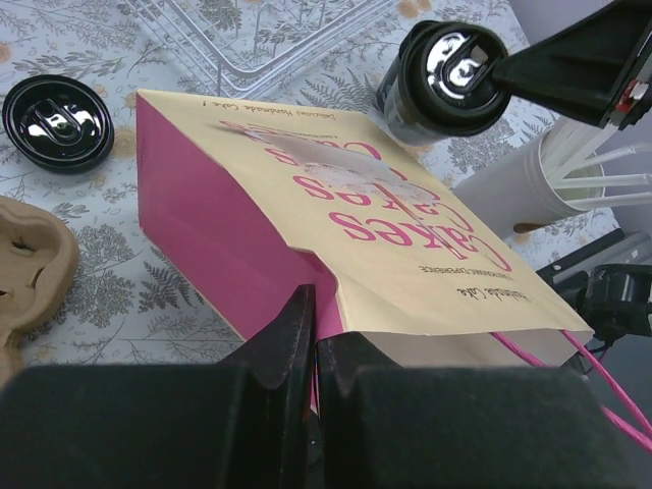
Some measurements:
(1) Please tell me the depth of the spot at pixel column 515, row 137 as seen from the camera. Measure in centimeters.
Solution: ~66.3 centimetres
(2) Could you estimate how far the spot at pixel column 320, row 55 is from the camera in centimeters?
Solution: ~56.6 centimetres
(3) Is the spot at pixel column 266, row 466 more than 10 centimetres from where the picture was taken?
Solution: No
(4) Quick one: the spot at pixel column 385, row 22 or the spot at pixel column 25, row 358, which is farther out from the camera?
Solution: The spot at pixel column 385, row 22
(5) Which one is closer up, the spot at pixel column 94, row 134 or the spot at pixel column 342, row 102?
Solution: The spot at pixel column 94, row 134
